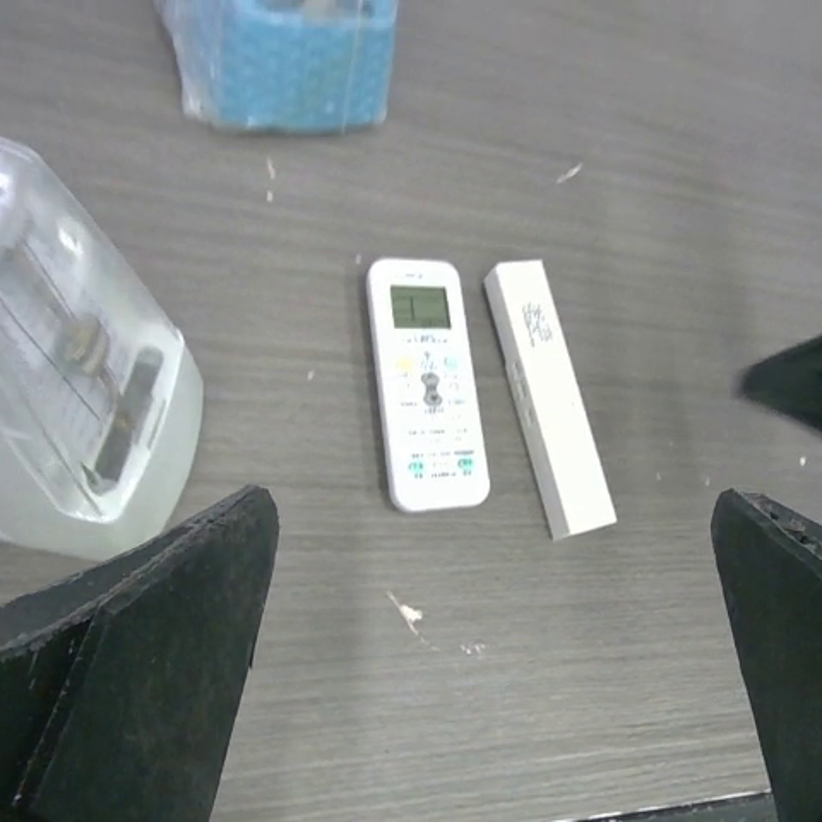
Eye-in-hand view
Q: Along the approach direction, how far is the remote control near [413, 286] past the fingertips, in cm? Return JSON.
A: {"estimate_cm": 22}
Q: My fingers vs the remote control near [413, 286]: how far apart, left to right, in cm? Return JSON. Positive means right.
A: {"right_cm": -5}
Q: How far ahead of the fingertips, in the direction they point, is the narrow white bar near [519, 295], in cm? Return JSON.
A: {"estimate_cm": 23}
